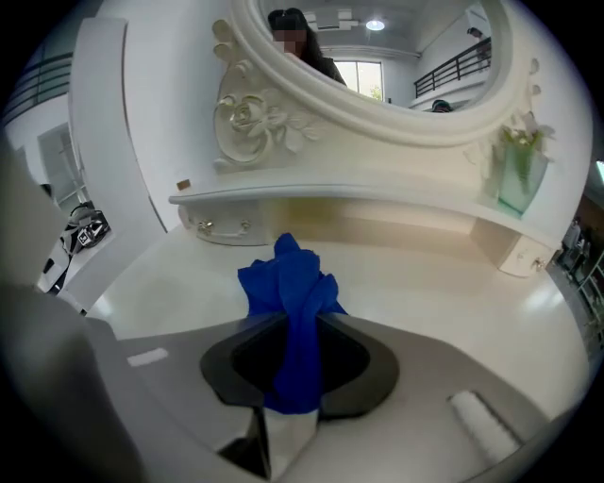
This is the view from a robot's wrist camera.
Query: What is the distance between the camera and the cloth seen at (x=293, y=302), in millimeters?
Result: 102 mm.
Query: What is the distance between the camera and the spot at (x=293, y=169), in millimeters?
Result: 226 mm.
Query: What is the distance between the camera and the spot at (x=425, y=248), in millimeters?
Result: 174 mm.
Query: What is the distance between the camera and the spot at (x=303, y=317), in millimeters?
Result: 97 mm.
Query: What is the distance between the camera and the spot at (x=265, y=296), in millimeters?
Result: 112 mm.
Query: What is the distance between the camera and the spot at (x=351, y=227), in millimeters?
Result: 228 mm.
